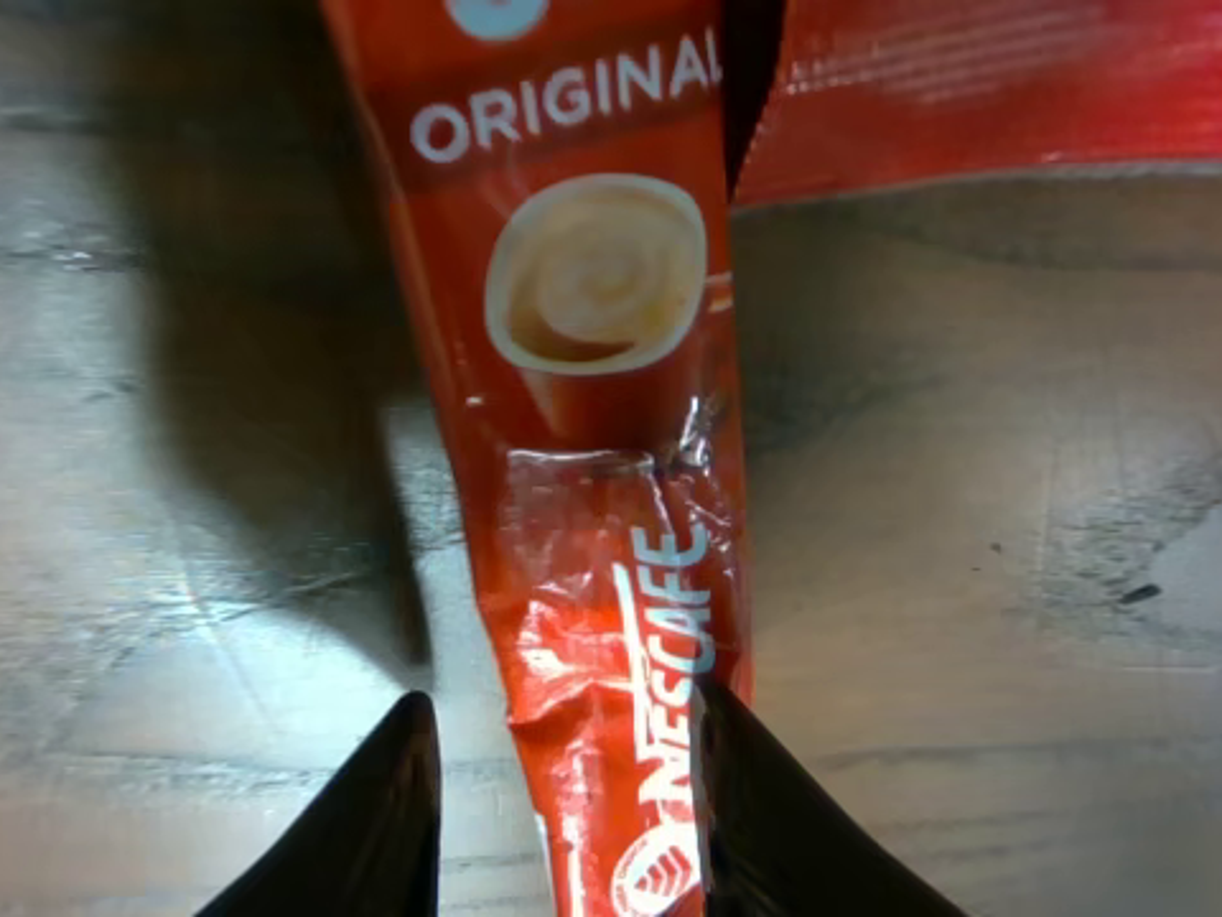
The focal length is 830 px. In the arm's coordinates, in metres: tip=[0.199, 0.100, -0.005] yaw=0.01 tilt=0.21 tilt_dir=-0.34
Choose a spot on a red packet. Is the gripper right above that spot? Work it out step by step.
Red packet: pixel (538, 100)
Going straight down, the gripper lands at: (543, 758)
Offset right in the image ~ -0.001 m
Offset up in the image ~ 0.070 m
Image right, in the arm's axes = (cos(yaw), sin(yaw)) = (cos(0.01), sin(0.01)) = (1.000, 0.010)
Image up, in the arm's axes = (-sin(yaw), cos(yaw)) = (-0.010, 1.000)
Move = offset right * image right + offset up * image up = -0.001 * (1.000, 0.010) + 0.070 * (-0.010, 1.000) = (-0.002, 0.070) m
Goal = tip + move = (0.199, 0.100) + (-0.002, 0.070) = (0.197, 0.170) m
Distance to move = sqrt((-0.002)**2 + 0.070**2) = 0.070 m
Lined up (within 0.02 m)? 0.070 >= 0.02, so no
